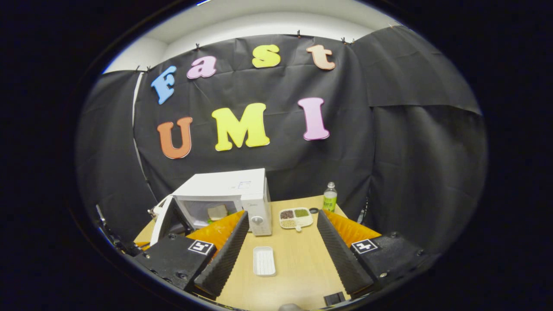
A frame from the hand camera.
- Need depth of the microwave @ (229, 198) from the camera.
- 46.2 cm
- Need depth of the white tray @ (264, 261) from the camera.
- 37.0 cm
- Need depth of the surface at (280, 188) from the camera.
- 91.9 cm
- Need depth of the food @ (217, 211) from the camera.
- 59.0 cm
